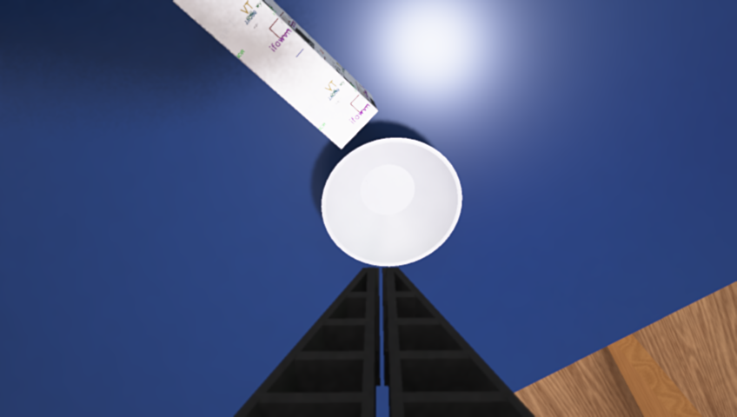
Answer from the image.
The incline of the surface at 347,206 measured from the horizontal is 44°.
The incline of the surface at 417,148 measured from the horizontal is 49°.
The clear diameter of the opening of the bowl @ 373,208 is 9 centimeters.
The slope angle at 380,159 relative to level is 43°.
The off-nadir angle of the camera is 26°.
